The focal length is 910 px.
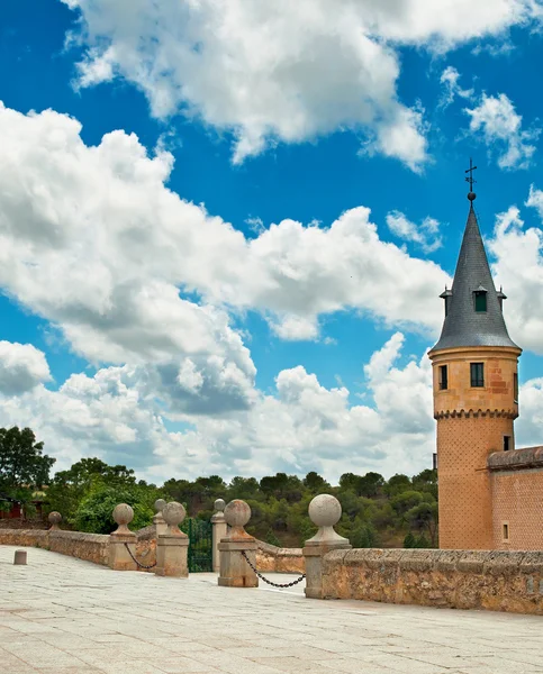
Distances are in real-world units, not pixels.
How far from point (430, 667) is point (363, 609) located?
4.97 metres

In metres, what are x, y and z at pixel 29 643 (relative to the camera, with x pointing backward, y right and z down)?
(-7.97, -2.12, 2.69)

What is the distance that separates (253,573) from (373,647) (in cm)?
874

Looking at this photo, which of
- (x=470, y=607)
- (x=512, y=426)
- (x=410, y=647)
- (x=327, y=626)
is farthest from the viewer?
(x=512, y=426)

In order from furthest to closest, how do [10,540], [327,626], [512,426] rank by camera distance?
[512,426]
[10,540]
[327,626]

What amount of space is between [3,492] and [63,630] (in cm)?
6375

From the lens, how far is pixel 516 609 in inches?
428

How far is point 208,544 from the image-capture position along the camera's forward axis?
25.0 m

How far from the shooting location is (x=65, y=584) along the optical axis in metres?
16.0

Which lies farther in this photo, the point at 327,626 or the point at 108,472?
the point at 108,472

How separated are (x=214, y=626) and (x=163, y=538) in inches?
391

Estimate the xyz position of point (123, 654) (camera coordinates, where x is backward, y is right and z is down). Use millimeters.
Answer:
(-7375, -1205, 2579)

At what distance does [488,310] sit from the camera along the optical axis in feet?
159

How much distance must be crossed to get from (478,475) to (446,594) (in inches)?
1389

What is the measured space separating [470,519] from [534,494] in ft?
16.9

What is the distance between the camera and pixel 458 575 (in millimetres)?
11586

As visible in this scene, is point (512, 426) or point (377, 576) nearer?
point (377, 576)

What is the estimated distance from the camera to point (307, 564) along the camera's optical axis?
1402 cm

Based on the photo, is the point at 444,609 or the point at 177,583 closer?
the point at 444,609

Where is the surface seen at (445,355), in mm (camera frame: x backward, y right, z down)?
(-48281, 9262, 986)

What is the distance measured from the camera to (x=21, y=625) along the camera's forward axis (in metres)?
9.38

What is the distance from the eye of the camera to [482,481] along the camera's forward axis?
1796 inches

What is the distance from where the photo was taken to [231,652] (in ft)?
24.8
